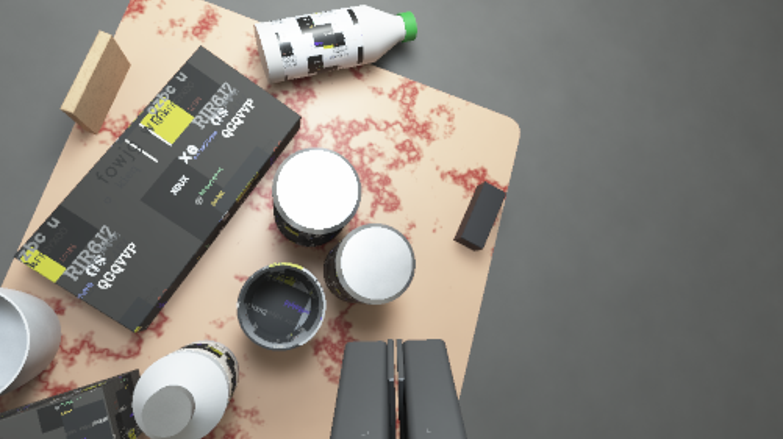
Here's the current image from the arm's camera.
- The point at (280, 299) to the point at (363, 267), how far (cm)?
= 13.8
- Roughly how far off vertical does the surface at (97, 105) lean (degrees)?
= 0
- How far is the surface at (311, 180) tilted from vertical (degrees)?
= 90
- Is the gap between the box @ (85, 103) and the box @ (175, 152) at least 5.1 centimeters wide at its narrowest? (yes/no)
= No
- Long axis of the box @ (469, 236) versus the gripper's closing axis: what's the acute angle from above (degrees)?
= 63
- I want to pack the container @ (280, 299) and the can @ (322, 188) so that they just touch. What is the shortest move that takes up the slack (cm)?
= 2.6
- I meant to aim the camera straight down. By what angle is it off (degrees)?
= 16
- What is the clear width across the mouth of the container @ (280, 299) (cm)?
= 6.7
